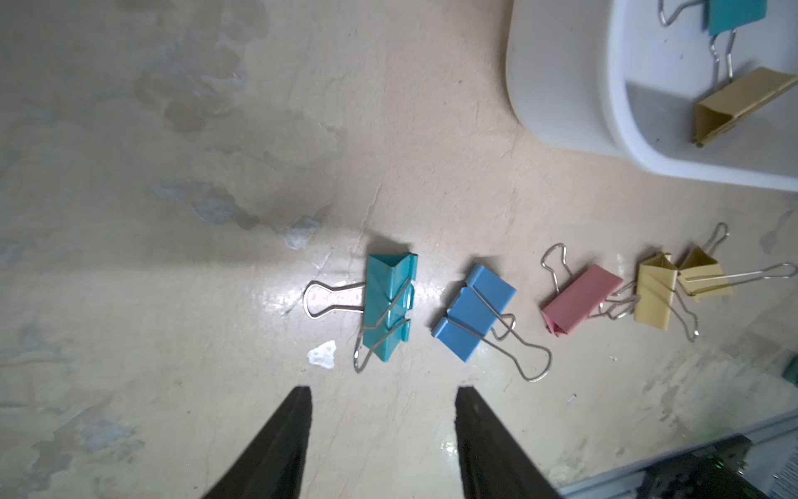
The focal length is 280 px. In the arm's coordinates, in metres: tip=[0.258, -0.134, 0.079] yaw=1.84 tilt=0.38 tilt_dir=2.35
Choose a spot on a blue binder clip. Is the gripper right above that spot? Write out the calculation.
Blue binder clip: at (486, 295)
Going straight down, the gripper lands at: (349, 310)
Gap right in the picture ≈ 0.077 m
Gap up in the picture ≈ 0.002 m
Picture right, in the arm's axes = (cos(yaw), sin(yaw)) = (cos(1.84), sin(1.84)) = (-0.266, 0.964)
Picture up, in the arm's axes = (-sin(yaw), cos(yaw)) = (-0.964, -0.266)
Move = gap right × picture right + gap up × picture up = 0.077 × (-0.266, 0.964) + 0.002 × (-0.964, -0.266) = (-0.022, 0.074) m
Goal = tip + move = (0.258, -0.134) + (-0.022, 0.074) = (0.236, -0.060) m
Length of the move = √((-0.022)² + 0.074²) = 0.077 m
Lined up (within 0.02 m)? 0.077 ≥ 0.02, so no
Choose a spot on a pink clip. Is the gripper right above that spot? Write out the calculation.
Pink clip: at (569, 309)
Going straight down, the gripper lands at: (349, 310)
Gap right in the picture ≈ 0.146 m
Gap up in the picture ≈ -0.019 m
Picture right, in the arm's axes = (cos(yaw), sin(yaw)) = (cos(1.84), sin(1.84)) = (-0.266, 0.964)
Picture up, in the arm's axes = (-sin(yaw), cos(yaw)) = (-0.964, -0.266)
Move = gap right × picture right + gap up × picture up = 0.146 × (-0.266, 0.964) + (-0.019) × (-0.964, -0.266) = (-0.021, 0.146) m
Goal = tip + move = (0.258, -0.134) + (-0.021, 0.146) = (0.237, 0.012) m
Length of the move = √((-0.021)² + 0.146²) = 0.148 m
Lined up (within 0.02 m)? 0.148 ≥ 0.02, so no
